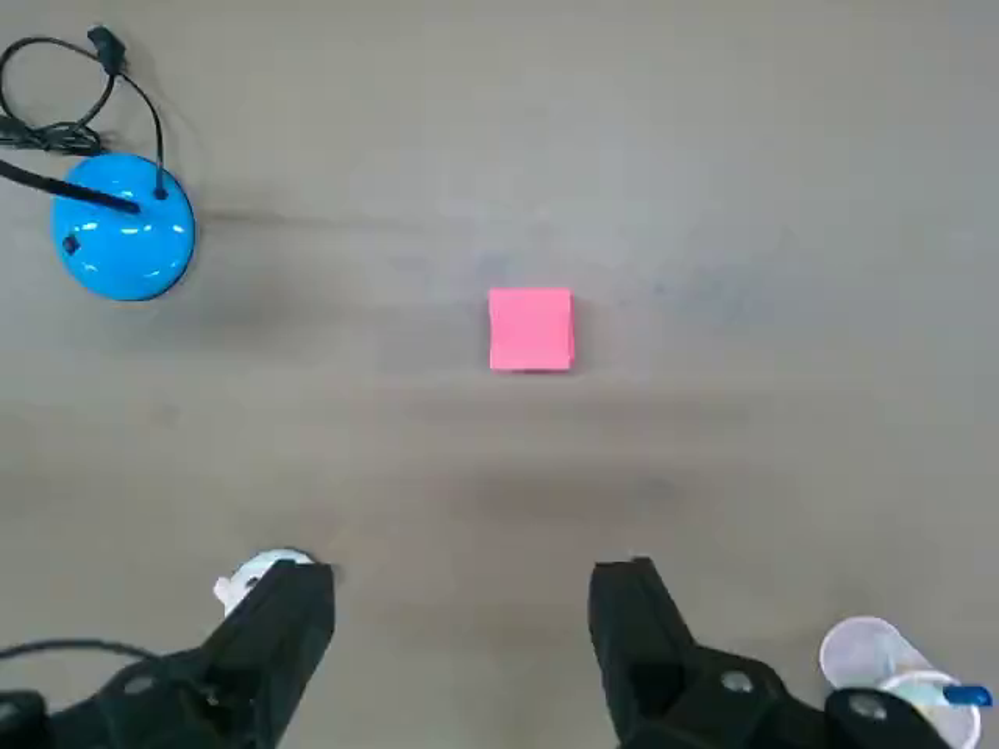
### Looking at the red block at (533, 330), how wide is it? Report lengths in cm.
Somewhere near 6.3 centimetres.

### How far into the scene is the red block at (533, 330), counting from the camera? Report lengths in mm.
It's 452 millimetres away.

